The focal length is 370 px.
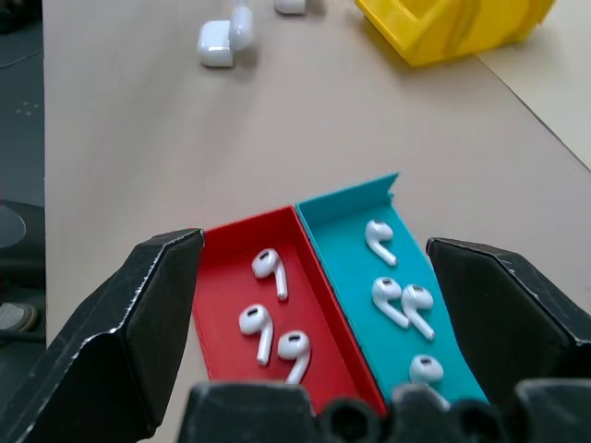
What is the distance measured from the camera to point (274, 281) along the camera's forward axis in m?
0.219

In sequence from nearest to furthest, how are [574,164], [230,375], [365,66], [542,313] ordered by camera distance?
1. [542,313]
2. [230,375]
3. [574,164]
4. [365,66]

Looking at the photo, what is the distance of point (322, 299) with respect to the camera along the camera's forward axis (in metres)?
0.202

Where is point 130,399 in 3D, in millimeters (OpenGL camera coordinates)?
(-28, -32, -64)

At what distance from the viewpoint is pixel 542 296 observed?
65mm

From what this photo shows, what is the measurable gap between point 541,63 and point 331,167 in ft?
0.821

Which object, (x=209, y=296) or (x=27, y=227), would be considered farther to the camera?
(x=27, y=227)

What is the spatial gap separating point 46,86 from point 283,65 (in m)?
0.211

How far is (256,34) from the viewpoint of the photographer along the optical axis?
0.361 metres

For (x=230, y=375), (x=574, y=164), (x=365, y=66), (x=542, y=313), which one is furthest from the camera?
(x=365, y=66)

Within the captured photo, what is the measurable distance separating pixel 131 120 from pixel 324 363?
23.9cm

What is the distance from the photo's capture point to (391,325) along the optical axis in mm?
205

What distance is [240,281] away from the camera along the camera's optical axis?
21.8cm

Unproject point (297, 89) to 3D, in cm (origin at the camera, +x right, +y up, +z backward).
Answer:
(0.6, 11.4, -31.7)

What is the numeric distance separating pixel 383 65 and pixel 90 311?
0.341 meters

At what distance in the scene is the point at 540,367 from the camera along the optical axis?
0.206ft

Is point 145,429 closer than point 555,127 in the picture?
Yes

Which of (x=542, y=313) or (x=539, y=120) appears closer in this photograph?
(x=542, y=313)

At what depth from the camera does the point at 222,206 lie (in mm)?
250

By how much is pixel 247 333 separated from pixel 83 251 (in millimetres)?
121

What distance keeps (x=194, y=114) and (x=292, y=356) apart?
0.685 ft

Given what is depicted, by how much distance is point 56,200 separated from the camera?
9.88 inches

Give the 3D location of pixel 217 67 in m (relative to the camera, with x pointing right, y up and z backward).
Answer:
(-0.067, 0.140, -0.332)
